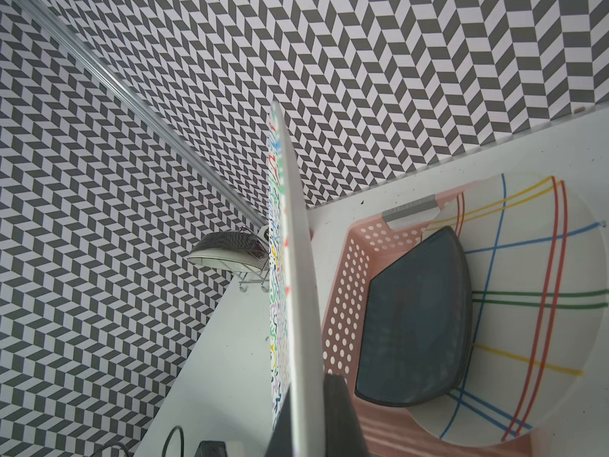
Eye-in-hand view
Question: whats closer to the camera the point at <260, 23> or the point at <324, 180>
Answer: point at <260, 23>

Question: Give me the depth of the point at <130, 313>. Measure in centimeters.
Answer: 67.2

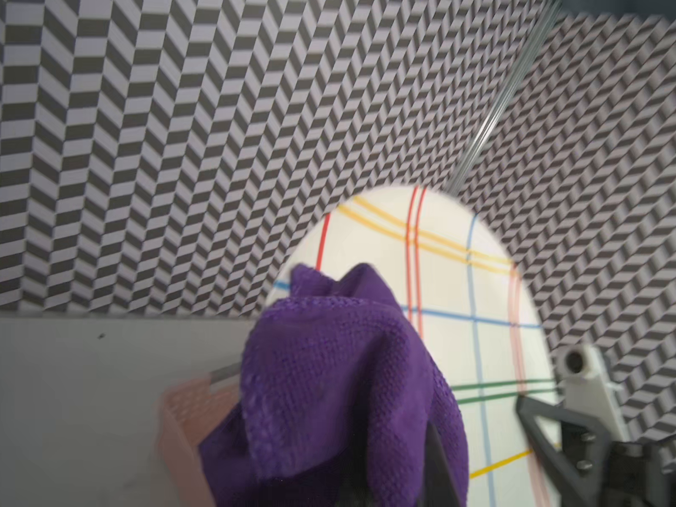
Question: whats closer to the camera the point at <257, 370> or the point at <360, 250>
Answer: point at <257, 370>

Question: Give me the depth of the point at <258, 207>. Measure in centimeters.
Answer: 60.1

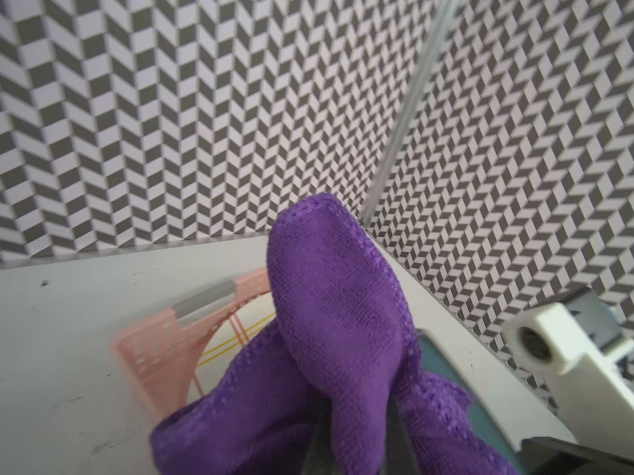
Question: whats closer to the camera the point at <609, 444> or the point at <474, 152>
Answer: point at <609, 444>

Question: Give me the depth of the point at <357, 264>. Measure in centimeters.
Answer: 9.2

